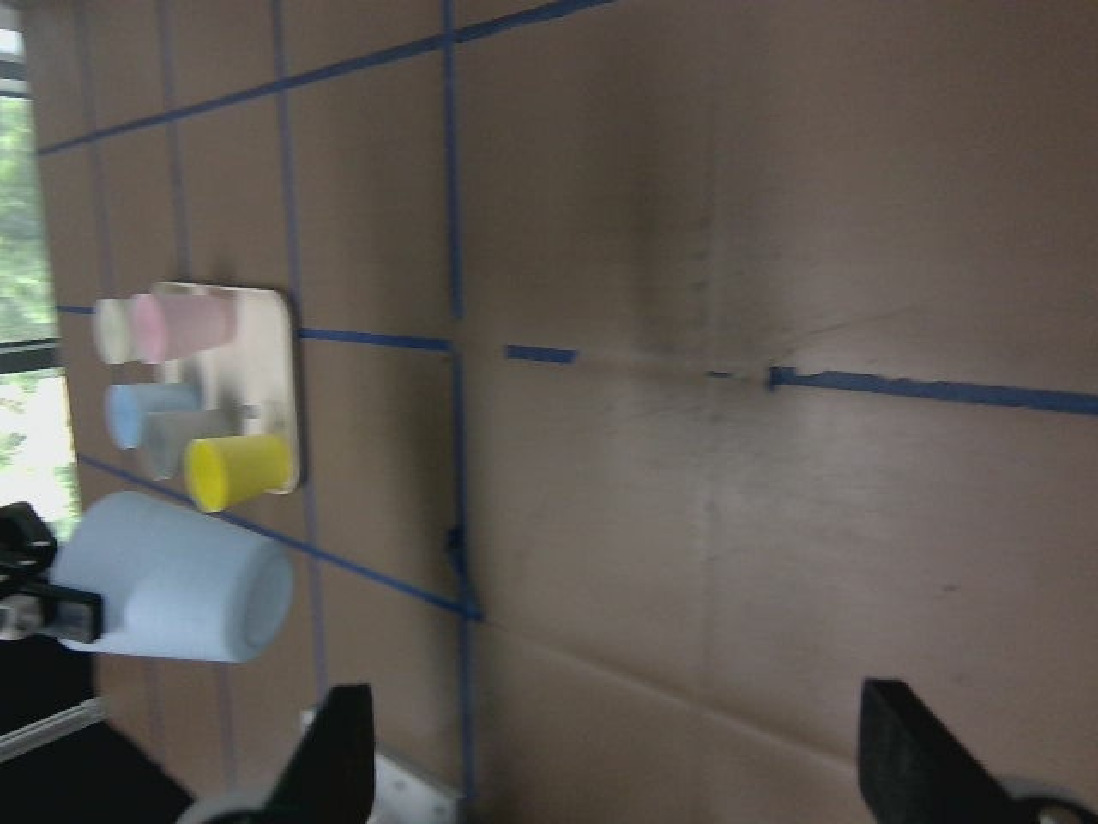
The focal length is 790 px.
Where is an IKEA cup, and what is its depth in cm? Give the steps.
Pixel: (168, 430)
Edges: (141, 460), (210, 411)
Span in the image = √((210 − 141)² + (460 − 411)²) = 85 px
True span ≈ 9.6 cm
Depth = focal length × true span ÷ span in the image = 790 × 9.6 ÷ 85 = 89.2 cm
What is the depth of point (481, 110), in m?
0.60
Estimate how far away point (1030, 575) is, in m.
0.41
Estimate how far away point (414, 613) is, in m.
0.77
